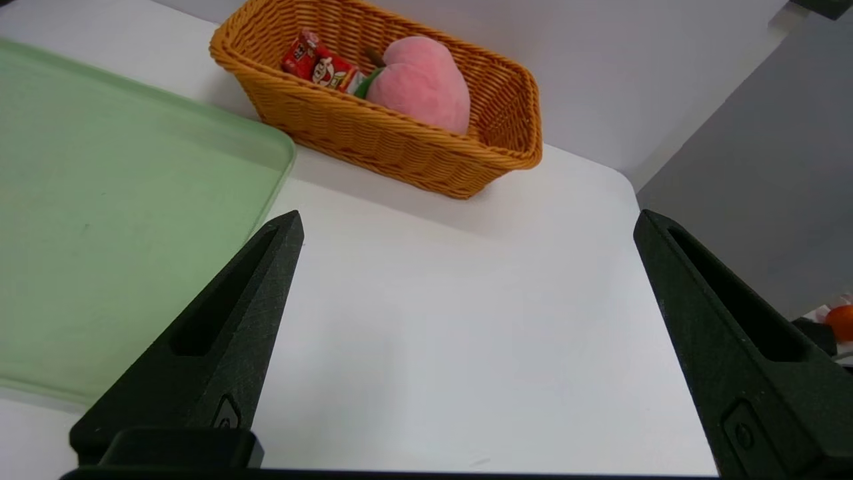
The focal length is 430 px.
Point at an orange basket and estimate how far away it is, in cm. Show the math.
Pixel: (448, 162)
Edge pixels: (219, 28), (541, 154)
Apparent size = sqrt((541 - 219)^2 + (154 - 28)^2) = 346 px
True size: about 29.0 cm
Distance from the camera = focal length * true size / apparent size = 430 * 29.0 / 346 = 36.0 cm
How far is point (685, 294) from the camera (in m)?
0.093
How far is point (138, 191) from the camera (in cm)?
33.0
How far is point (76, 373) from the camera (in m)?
0.245
